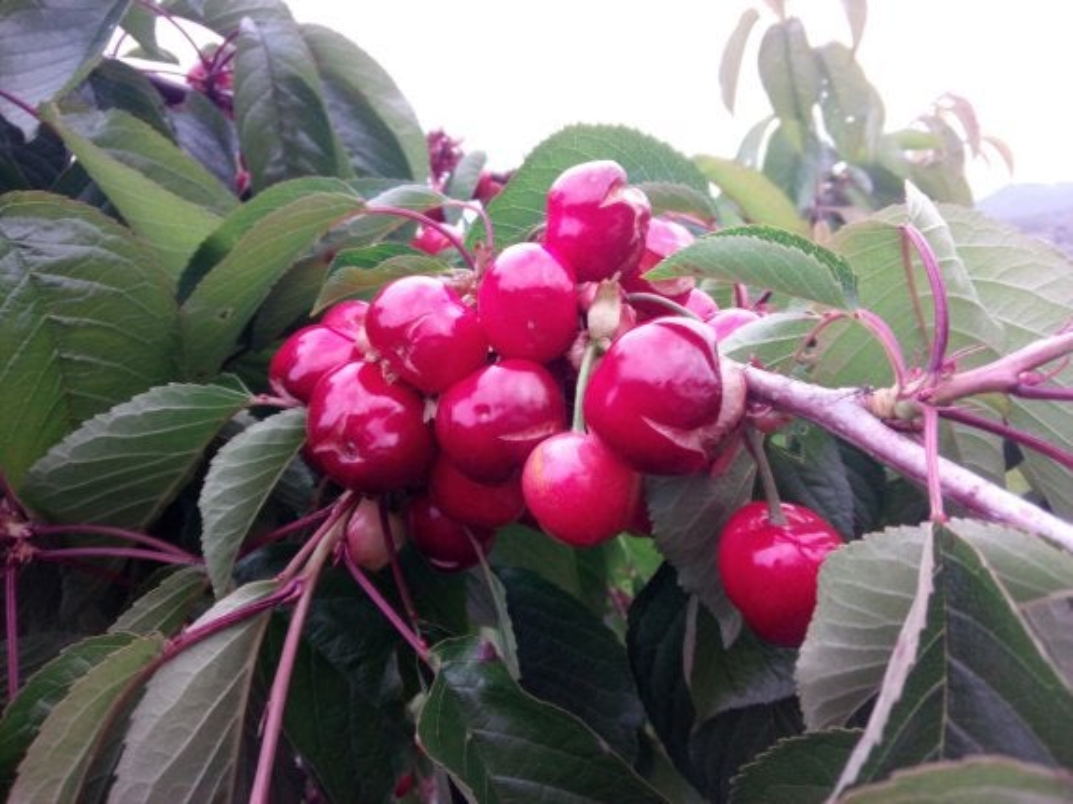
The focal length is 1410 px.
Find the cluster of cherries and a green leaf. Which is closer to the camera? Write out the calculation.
Cluster of cherries: pixel (519, 385), depth: about 22.5 cm
Green leaf: pixel (575, 152), depth: about 27.9 cm
Comparison: 22.5 < 27.9
Closer: cluster of cherries
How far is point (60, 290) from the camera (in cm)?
27.0
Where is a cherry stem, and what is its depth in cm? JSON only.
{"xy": [114, 534], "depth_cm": 26.7}
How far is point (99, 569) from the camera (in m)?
0.274
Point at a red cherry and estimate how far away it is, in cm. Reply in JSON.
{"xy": [659, 396], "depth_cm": 20.8}
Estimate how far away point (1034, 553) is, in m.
0.189
